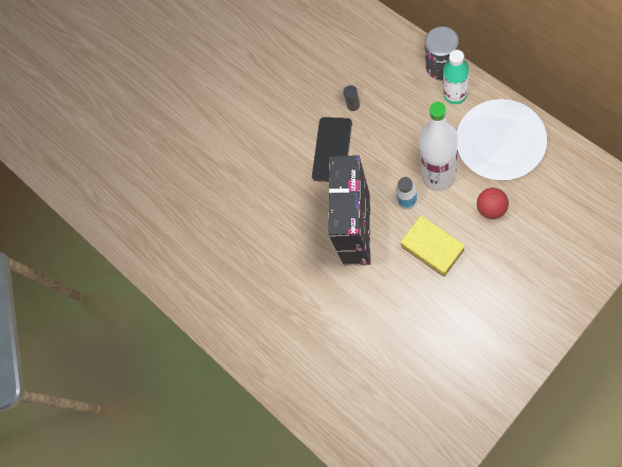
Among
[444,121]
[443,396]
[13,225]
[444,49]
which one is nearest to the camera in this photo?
[444,121]

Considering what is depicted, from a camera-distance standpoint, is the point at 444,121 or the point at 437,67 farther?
the point at 437,67

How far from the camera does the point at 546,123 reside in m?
1.521

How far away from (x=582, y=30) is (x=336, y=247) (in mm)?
846

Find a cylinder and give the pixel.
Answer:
(351, 97)

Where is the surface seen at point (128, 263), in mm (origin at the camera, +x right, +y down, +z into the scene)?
(-404, 66, 1594)

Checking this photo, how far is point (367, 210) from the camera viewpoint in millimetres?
1467

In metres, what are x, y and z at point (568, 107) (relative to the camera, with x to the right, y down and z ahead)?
(0.743, -0.364, 1.971)

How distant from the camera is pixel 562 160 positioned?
1.487 m

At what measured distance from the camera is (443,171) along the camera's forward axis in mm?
1414

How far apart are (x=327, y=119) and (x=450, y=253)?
43.3 cm

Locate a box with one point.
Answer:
[349, 210]

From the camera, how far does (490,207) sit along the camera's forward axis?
1424mm

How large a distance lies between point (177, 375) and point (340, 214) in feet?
3.827

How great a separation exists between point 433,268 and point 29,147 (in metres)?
1.011

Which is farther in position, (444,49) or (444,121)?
(444,49)

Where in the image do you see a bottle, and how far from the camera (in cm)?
(438, 149), 133.2 cm

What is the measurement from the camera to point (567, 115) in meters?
2.011

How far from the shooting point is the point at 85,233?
1637 mm

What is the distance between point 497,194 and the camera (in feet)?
4.681
